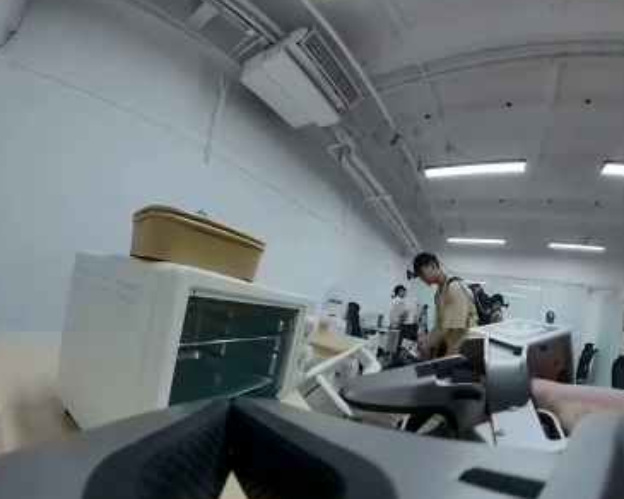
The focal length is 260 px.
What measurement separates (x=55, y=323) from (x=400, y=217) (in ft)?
16.019

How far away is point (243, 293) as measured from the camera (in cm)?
30.4

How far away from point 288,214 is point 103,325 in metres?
2.784

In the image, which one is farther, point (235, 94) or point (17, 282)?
point (235, 94)

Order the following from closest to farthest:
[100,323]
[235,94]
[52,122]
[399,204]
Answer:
[100,323]
[52,122]
[235,94]
[399,204]

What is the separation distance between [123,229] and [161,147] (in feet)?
2.317

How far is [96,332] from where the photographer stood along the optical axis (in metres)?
0.219

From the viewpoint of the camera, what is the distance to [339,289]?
4.041 meters

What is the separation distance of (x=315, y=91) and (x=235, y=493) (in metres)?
2.695

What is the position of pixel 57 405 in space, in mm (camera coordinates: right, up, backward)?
(-387, -252, -230)

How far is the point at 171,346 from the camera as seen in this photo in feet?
0.648

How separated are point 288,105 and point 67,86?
76.45 inches

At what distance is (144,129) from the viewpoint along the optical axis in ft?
5.063

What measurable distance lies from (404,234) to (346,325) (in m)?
2.505

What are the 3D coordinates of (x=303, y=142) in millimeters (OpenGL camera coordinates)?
(-62, 1335, -3208)

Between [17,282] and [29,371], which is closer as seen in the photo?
[29,371]

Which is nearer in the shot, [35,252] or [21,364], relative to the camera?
[21,364]

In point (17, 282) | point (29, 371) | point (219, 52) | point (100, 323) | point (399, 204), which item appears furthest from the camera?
point (399, 204)

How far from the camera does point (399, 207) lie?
5.098 meters

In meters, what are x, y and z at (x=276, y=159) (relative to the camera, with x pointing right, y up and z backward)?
(-0.357, 0.986, -2.778)

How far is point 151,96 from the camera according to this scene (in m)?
1.570

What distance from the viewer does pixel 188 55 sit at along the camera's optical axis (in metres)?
1.822

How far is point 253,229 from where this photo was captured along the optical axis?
2491mm
